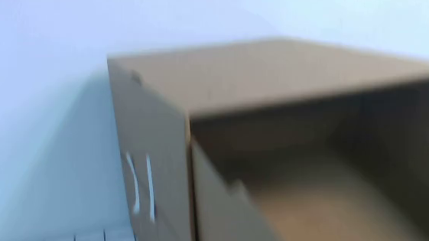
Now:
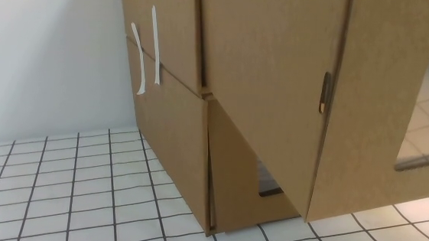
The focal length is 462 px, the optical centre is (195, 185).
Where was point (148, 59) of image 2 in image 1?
[143, 190]
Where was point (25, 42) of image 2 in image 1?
[22, 160]
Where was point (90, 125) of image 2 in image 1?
[86, 228]
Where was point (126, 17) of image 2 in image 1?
[119, 137]
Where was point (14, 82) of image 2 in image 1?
[12, 196]
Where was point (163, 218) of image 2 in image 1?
out of view
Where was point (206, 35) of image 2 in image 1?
[199, 216]
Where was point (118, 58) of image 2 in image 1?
[111, 167]
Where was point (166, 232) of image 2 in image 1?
out of view
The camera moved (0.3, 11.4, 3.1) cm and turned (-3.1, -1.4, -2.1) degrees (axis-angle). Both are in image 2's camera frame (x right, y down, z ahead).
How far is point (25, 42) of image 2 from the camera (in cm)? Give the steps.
Match in image 1: (22, 160)
Lens distortion: small
Corrected for the turn = (22, 160) rotated by (3.1, 1.4, 2.1) degrees = (35, 129)
Shift in y = 129 - 42 = 87 px
Pixels from centre = 129 - 185 = -56 px
Depth = (focal length × move down - pixels from centre × move ahead) / shift = (462 × 11.4 - (-56) × 3.1) / 87 = (5266.8 - (-173.6)) / 87 = 5440.4 / 87 = 62.5 cm
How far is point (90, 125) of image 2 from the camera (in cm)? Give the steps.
Match in image 1: (86, 228)
Lens distortion: small
Corrected for the turn = (86, 228) rotated by (3.1, 1.4, 2.1) degrees = (97, 199)
Shift in y = 199 - 125 = 74 px
Pixels from centre = 199 - 185 = 14 px
Depth = (focal length × move down - pixels from centre × move ahead) / shift = (462 × 11.4 - 14 × 3.1) / 74 = (5266.8 - 43.4) / 74 = 5223.4 / 74 = 70.6 cm
